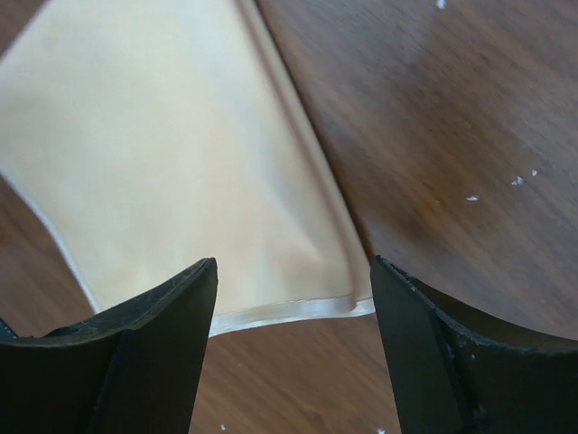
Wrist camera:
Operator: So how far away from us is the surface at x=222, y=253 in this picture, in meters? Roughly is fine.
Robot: 0.24 m
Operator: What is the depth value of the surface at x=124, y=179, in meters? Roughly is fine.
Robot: 0.25 m
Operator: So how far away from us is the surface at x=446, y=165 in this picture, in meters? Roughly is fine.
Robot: 0.17 m
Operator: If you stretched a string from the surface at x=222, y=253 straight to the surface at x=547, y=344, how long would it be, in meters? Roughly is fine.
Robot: 0.20 m
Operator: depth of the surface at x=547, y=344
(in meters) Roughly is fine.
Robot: 0.06 m
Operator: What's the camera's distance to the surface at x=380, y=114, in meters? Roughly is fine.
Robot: 0.17 m
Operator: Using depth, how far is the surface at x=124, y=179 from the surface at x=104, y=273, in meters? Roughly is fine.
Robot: 0.09 m
